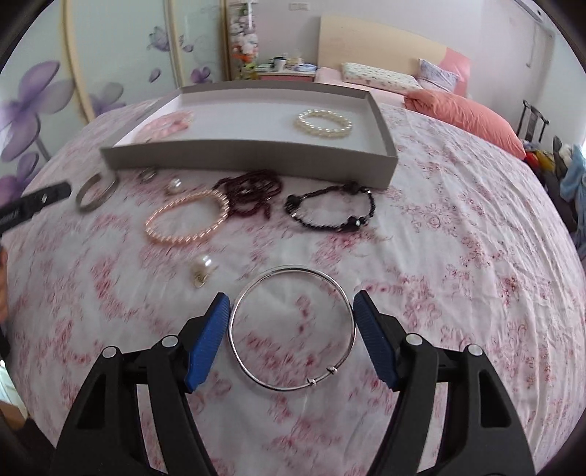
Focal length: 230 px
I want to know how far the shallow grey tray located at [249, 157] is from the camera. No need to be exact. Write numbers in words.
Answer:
seven inches
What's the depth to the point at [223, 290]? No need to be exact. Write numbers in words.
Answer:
five inches
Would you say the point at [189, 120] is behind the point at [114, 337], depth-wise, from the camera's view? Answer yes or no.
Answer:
yes
